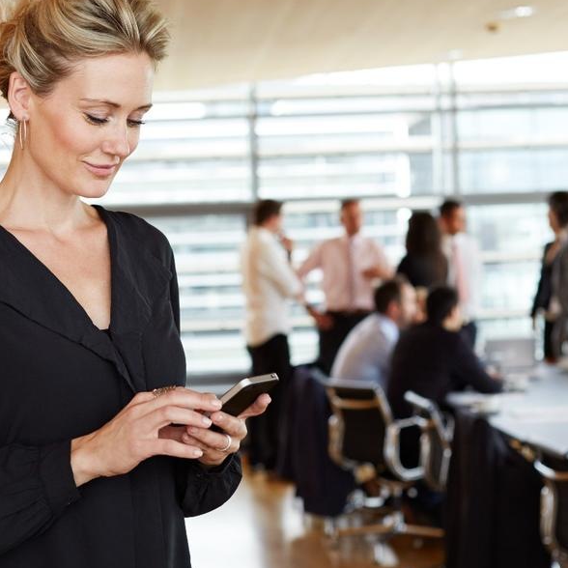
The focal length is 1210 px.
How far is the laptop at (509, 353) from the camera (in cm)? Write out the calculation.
Edge pixels: (482, 356), (535, 356)
Real span: about 31.1 cm
Apparent span = 535 - 482 = 53 px
Distance = focal length * real span / apparent span = 1210 * 31.1 / 53 = 710.0 cm
